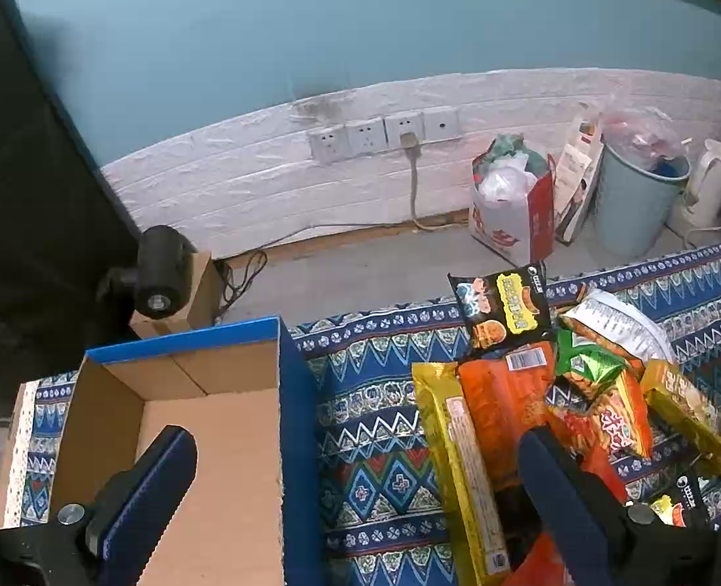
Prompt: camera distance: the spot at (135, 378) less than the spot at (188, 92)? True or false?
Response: True

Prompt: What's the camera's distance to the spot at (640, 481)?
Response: 0.28 meters

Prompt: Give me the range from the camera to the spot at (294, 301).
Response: 0.97 meters

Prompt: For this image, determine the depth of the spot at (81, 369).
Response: 0.33 meters

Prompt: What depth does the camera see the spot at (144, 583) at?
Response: 0.28 meters

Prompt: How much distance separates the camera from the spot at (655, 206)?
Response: 0.74 meters

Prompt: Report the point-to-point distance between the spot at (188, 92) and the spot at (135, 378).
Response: 0.62 meters

